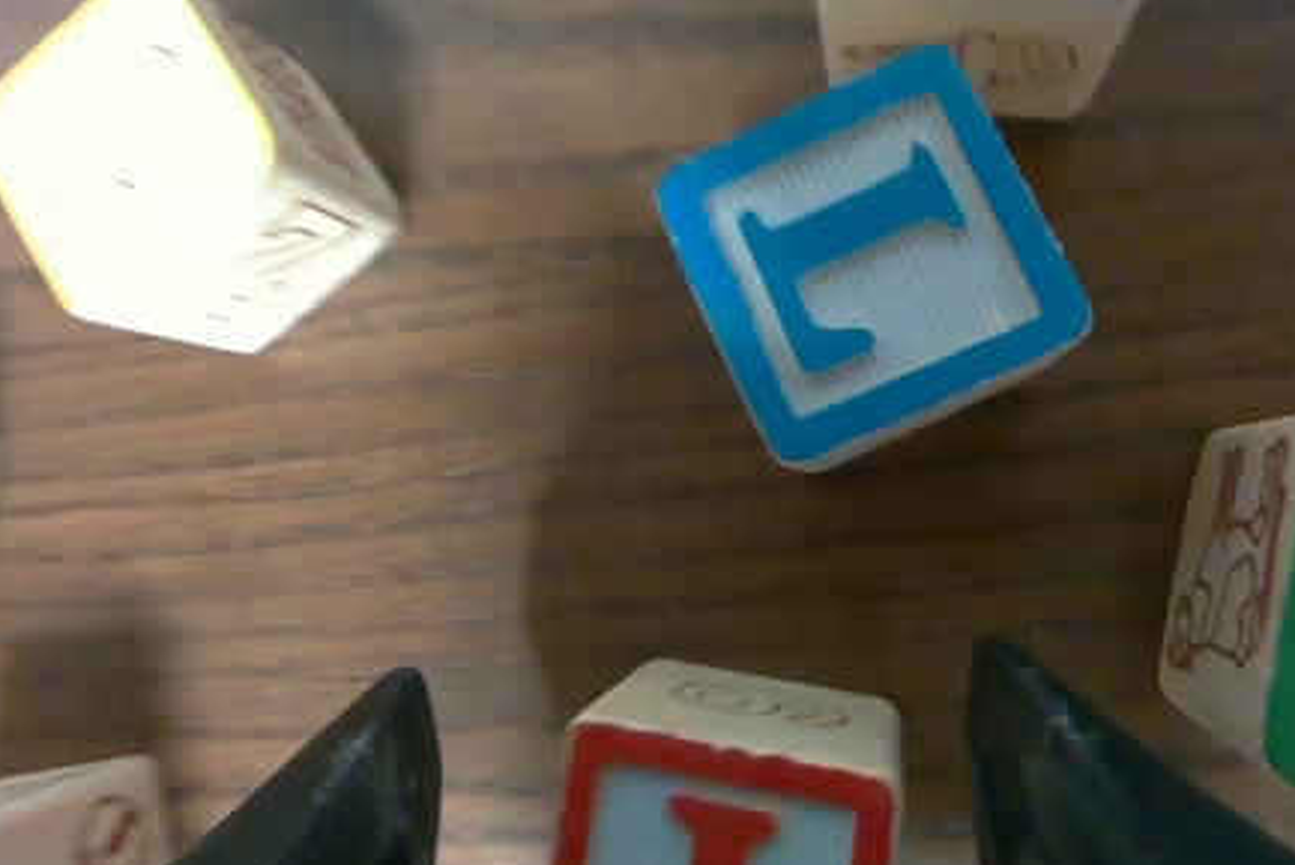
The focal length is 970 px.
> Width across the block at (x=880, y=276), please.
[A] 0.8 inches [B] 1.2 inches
B
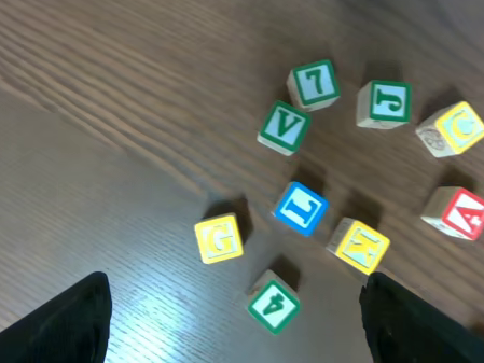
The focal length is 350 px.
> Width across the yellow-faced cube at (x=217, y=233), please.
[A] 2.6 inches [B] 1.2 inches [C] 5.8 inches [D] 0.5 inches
B
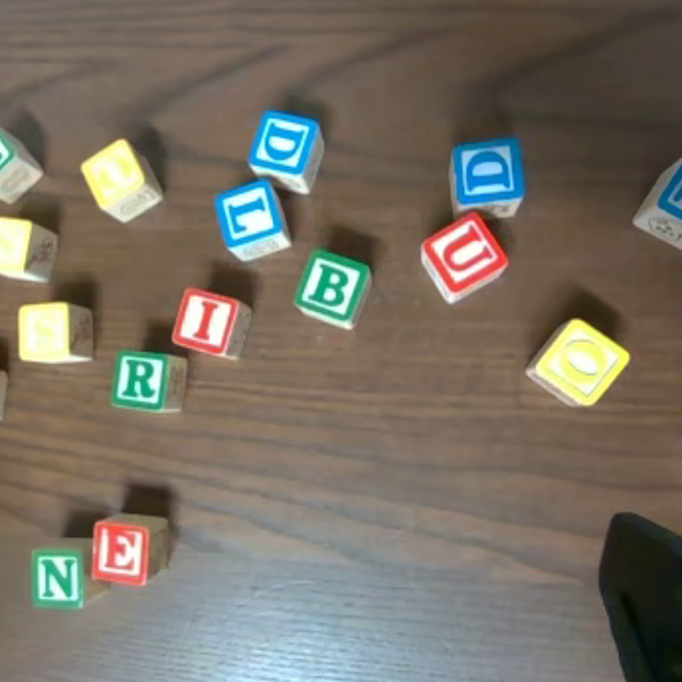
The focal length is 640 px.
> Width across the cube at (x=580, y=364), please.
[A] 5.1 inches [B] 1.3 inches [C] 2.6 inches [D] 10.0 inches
B
